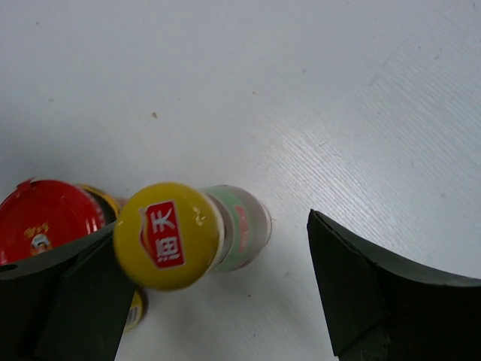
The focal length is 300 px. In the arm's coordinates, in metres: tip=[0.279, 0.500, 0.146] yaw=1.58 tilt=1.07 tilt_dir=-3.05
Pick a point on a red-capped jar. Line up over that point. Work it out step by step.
Red-capped jar: at (49, 214)
Going straight down, the gripper lands at: (228, 217)
Error right in the image ≈ -0.091 m
Error up in the image ≈ 0.001 m
Image right, in the arm's axes = (cos(yaw), sin(yaw)) = (cos(1.58), sin(1.58)) = (-0.009, 1.000)
Image up, in the arm's axes = (-sin(yaw), cos(yaw)) = (-1.000, -0.009)
Move = error right · image right + error up · image up = -0.091 · (-0.009, 1.000) + 0.001 · (-1.000, -0.009) = (0.000, -0.091) m
New position = tip + move = (0.279, 0.500) + (0.000, -0.091) = (0.279, 0.409) m
Distance to move = √(0.000² + (-0.091)²) = 0.091 m
Lined up before the move (within 0.02 m)? 0.091 ≥ 0.02, so no
